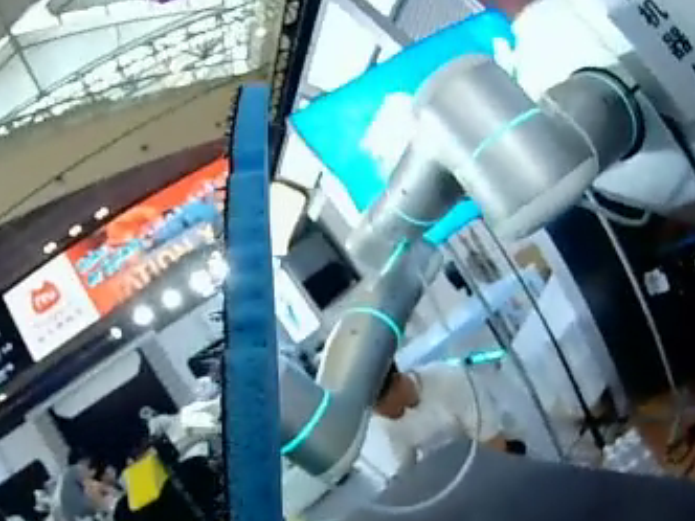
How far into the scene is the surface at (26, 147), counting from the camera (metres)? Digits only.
4.34
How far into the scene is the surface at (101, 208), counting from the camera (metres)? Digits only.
5.88
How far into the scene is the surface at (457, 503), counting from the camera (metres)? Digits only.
0.71
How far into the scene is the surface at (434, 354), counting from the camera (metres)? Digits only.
2.16
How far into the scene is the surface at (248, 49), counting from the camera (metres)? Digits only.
5.42
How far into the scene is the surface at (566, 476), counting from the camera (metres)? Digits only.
0.59
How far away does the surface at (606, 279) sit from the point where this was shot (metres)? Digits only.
1.81
